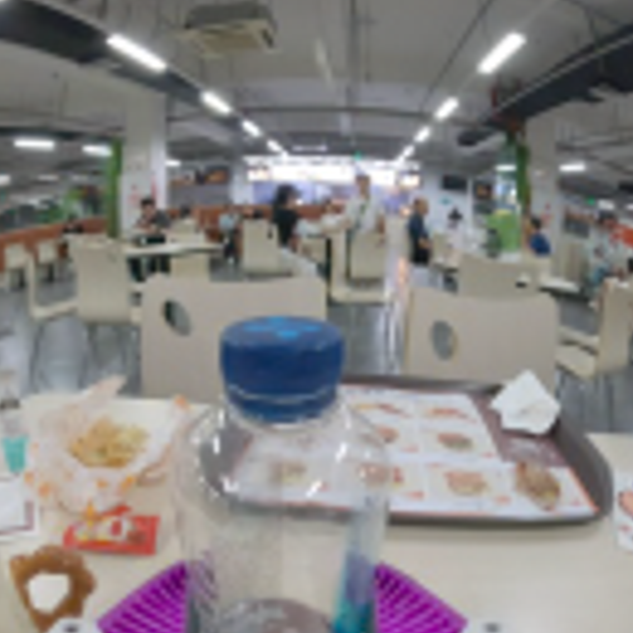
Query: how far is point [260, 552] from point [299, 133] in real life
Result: Estimated: 8051 mm.
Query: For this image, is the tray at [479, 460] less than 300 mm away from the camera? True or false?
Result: false
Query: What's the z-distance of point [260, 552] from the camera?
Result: The depth is 81 mm.
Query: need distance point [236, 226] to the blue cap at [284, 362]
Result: Around 6597 mm, point to point.
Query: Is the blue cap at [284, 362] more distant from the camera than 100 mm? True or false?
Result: false
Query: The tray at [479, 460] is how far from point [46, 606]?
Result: That's roughly 418 mm.
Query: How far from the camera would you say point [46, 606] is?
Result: 193 mm from the camera.
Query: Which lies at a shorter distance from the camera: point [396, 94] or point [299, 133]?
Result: That would be point [396, 94].
